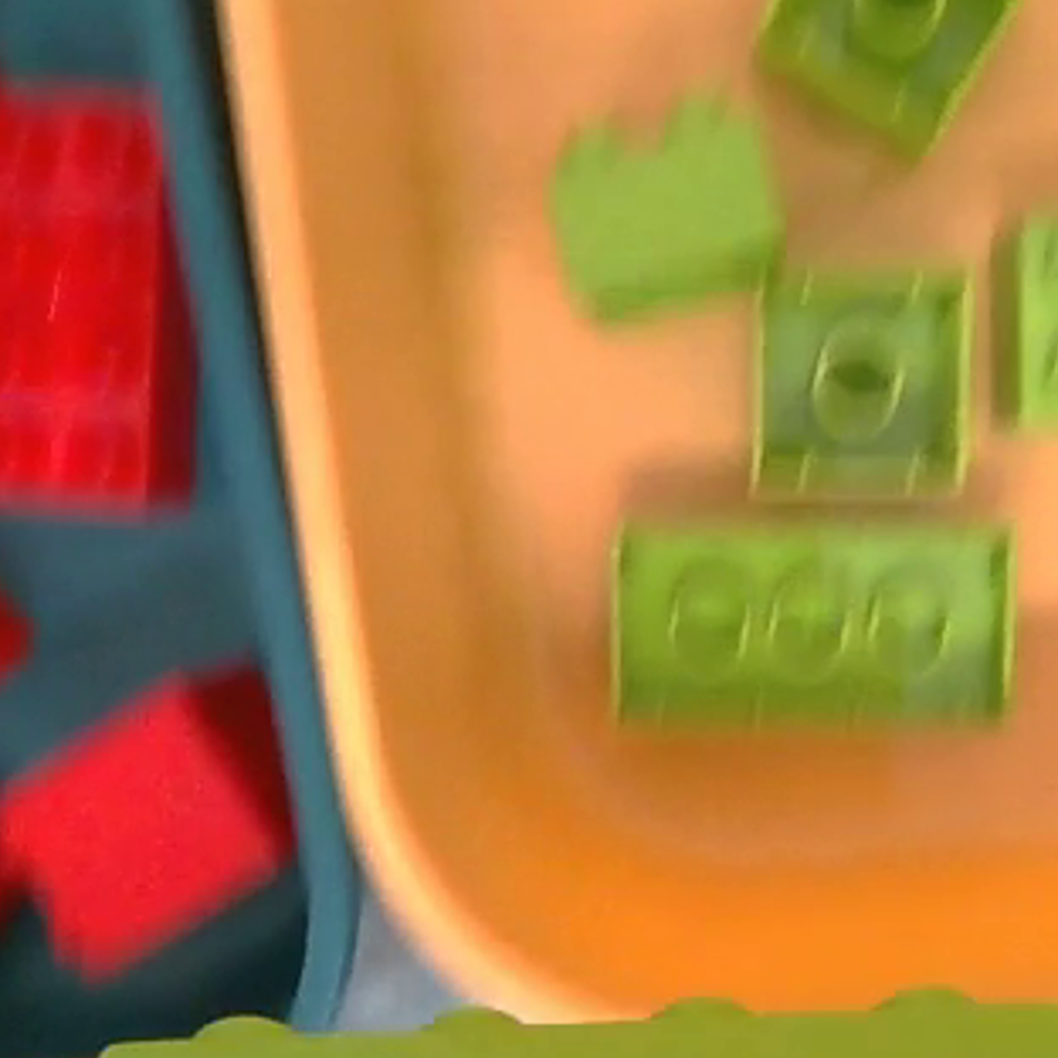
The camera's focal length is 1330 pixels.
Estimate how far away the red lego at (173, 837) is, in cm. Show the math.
Actual size: about 3.3 cm
Edges: (106, 727), (215, 907)
Size in pixels = sqrt((215 - 106)^2 + (907 - 727)^2) = 210 px
Distance from the camera = focal length * actual size / size in pixels = 1330 * 3.3 / 210 = 20.9 cm
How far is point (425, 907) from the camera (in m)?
0.172
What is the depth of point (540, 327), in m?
0.222
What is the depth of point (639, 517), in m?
0.224
